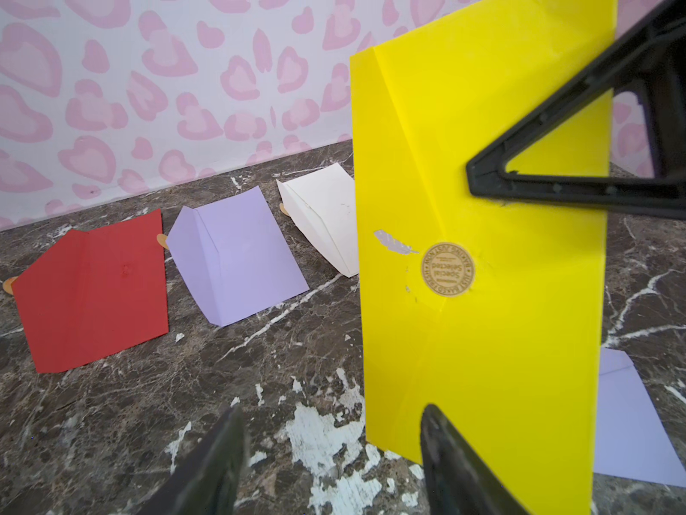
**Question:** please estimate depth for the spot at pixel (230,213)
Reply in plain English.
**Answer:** The camera is 44.6 cm from the spot at pixel (230,213).

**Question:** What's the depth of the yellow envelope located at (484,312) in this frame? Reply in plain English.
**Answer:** About 14.0 cm.

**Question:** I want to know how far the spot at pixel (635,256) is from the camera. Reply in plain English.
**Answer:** Approximately 39.8 cm.

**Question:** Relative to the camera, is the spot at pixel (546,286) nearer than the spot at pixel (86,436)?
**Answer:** Yes

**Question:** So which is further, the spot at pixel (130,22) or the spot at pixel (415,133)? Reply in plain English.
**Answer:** The spot at pixel (130,22), by depth.

